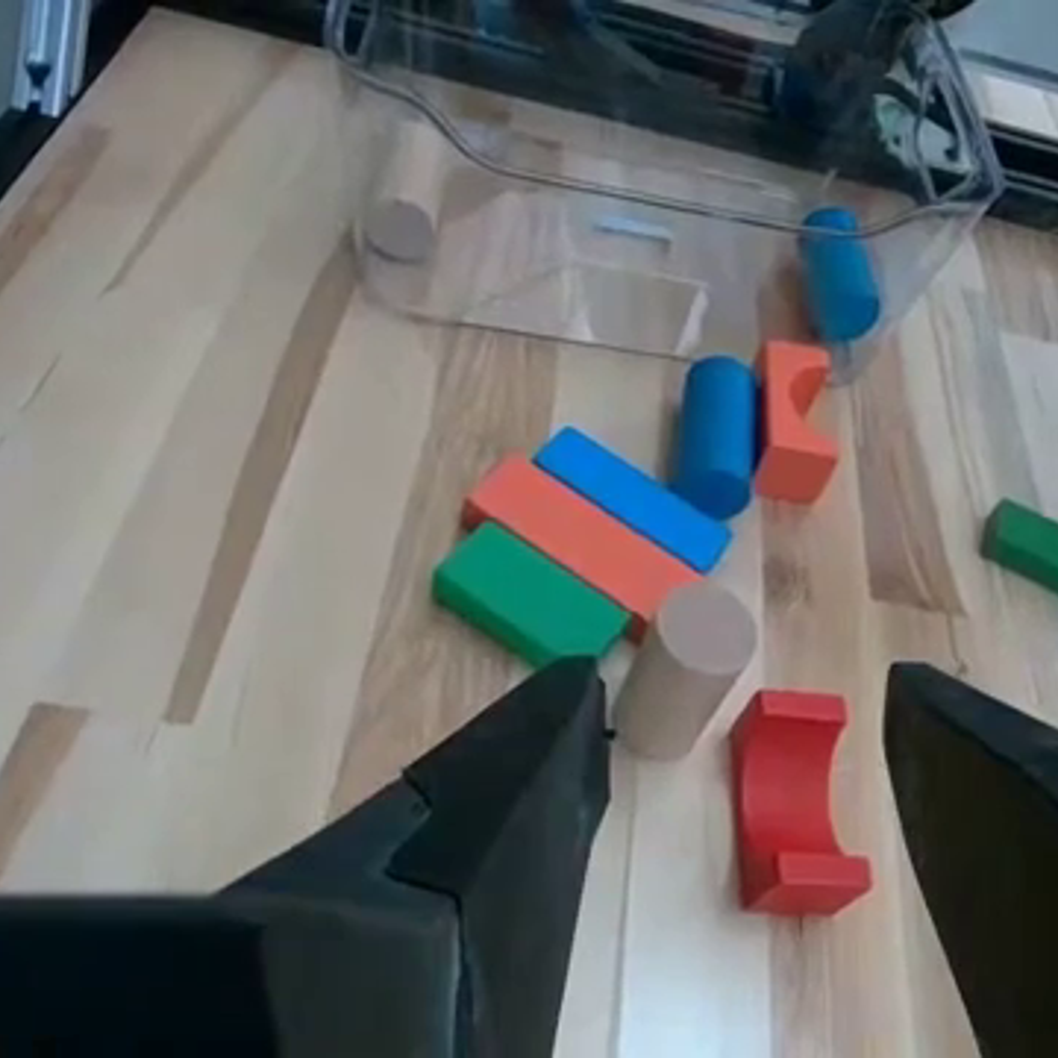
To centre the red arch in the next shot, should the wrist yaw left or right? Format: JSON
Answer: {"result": "right"}
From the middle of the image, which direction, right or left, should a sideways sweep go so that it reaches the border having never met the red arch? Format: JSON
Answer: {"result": "left"}
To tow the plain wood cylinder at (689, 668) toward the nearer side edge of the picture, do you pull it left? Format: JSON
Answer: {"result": "no"}
